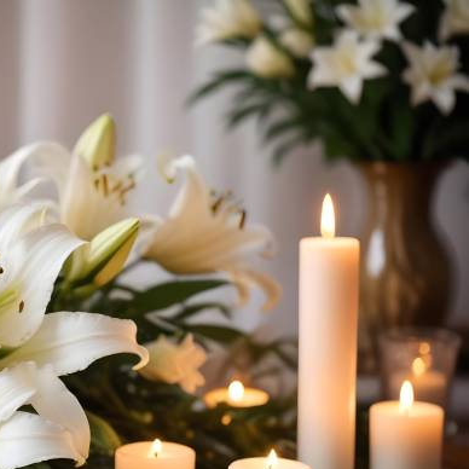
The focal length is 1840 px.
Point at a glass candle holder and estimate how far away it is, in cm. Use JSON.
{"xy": [418, 363], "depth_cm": 167.1}
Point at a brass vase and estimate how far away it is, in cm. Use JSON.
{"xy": [400, 254], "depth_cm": 194.9}
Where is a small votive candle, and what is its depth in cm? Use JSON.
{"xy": [405, 449], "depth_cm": 131.2}
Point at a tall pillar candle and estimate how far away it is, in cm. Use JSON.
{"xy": [326, 354], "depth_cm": 125.2}
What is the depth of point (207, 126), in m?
2.194
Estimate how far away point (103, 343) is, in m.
1.199
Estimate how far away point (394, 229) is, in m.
1.953
